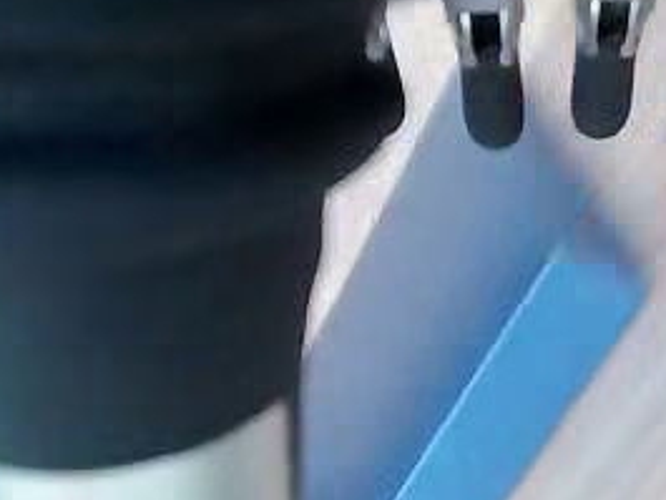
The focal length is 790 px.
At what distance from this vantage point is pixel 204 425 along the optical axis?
0.265 ft

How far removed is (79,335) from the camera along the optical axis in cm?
6.8

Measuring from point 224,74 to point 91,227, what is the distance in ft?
0.047

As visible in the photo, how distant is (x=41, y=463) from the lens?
0.247 ft

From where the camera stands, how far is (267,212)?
7.0 cm

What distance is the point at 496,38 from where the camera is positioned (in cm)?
15.3

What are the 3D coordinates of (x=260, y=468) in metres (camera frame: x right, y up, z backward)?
(-0.008, -0.024, -0.086)

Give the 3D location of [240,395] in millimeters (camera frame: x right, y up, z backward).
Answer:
(-10, -15, -83)

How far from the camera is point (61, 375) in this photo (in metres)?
0.069

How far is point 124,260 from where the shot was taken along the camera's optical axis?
2.58 inches

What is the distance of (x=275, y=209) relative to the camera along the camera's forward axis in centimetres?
7.0

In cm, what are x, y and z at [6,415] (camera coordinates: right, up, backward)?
(-2.6, -1.4, -6.9)

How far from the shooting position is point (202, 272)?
0.240 ft

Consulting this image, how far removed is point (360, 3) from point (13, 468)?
0.048m
